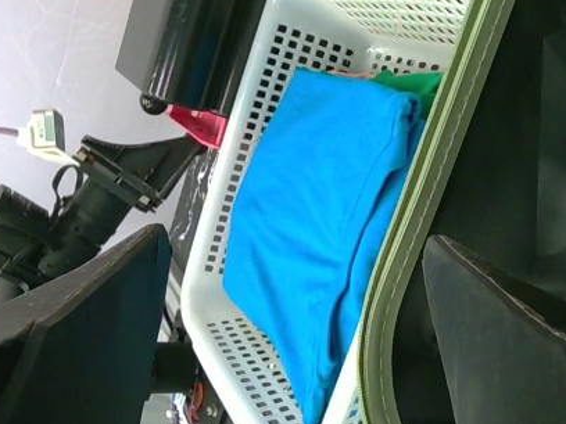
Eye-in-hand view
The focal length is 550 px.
Verify: the spot at pixel 46,330 has smaller depth from the camera than the spot at pixel 131,176. True or false?
True
If you measured straight from the spot at pixel 454,9 to the spot at pixel 504,121 with a ruler, what would you get, in inches?
4.0
Straight-line distance, the spot at pixel 224,330 to the spot at pixel 131,176, in inches?
7.4
distance camera the spot at pixel 454,9
Give it in inches.
13.3
